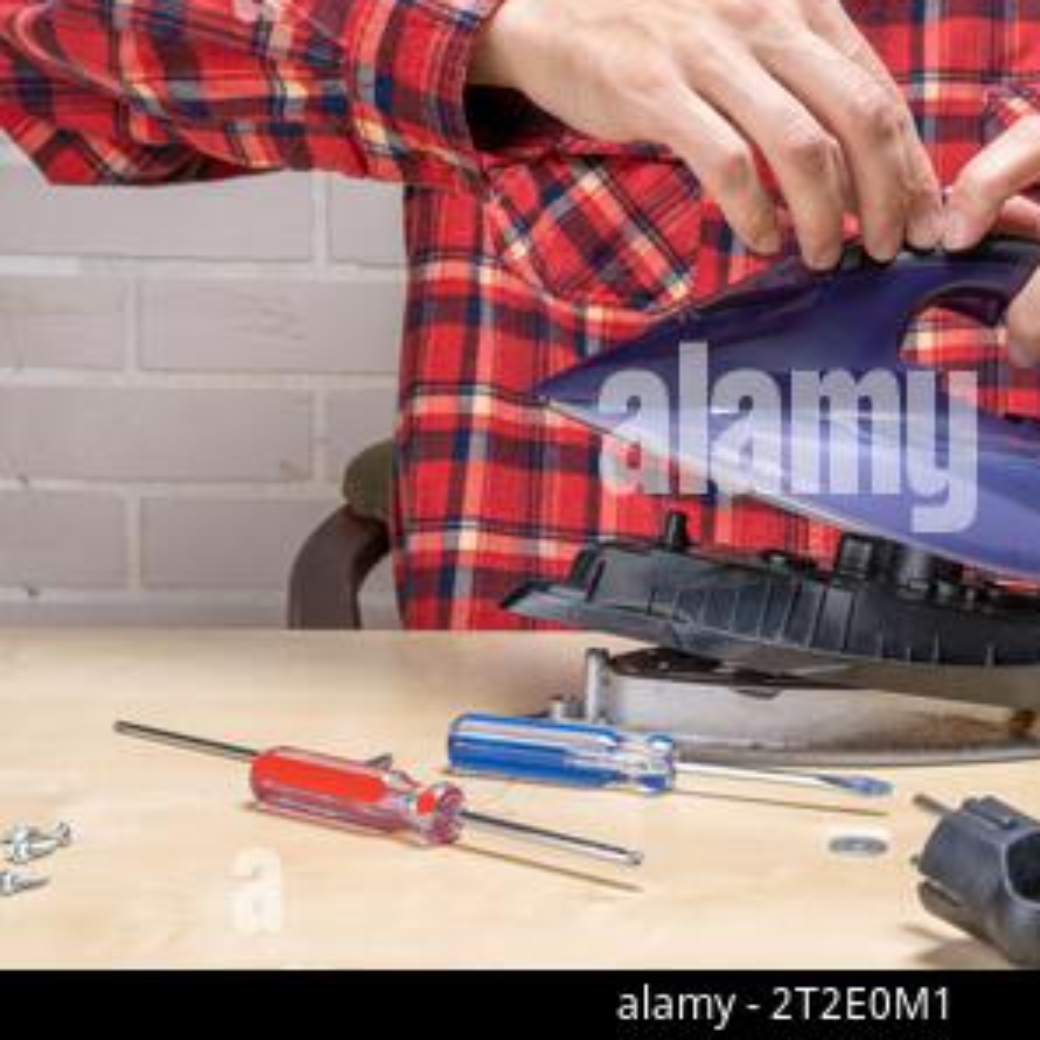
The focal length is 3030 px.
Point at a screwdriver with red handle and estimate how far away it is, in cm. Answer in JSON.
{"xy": [369, 793], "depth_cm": 95.5}
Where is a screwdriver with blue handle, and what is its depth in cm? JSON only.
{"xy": [607, 758], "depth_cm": 101.0}
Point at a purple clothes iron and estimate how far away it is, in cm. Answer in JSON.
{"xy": [943, 579], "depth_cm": 107.9}
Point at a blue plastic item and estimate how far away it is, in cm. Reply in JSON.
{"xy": [968, 446], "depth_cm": 108.4}
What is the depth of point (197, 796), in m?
0.993
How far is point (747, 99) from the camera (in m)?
1.082
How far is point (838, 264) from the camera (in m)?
1.118
